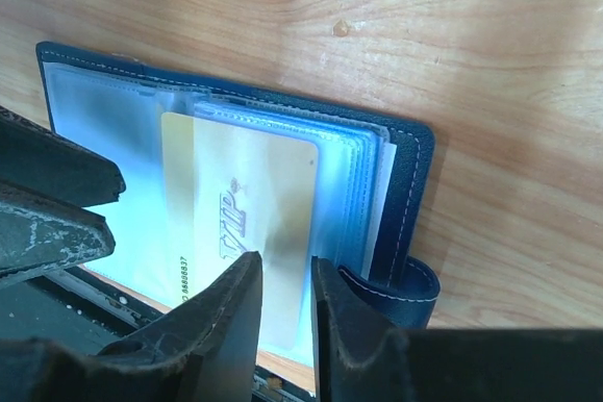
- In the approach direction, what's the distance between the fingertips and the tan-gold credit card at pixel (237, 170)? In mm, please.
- 21 mm
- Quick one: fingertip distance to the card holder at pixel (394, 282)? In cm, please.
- 3.6 cm
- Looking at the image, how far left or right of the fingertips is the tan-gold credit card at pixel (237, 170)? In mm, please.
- Left by 15 mm
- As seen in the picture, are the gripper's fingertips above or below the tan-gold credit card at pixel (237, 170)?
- Below
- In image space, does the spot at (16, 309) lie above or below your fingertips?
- Below
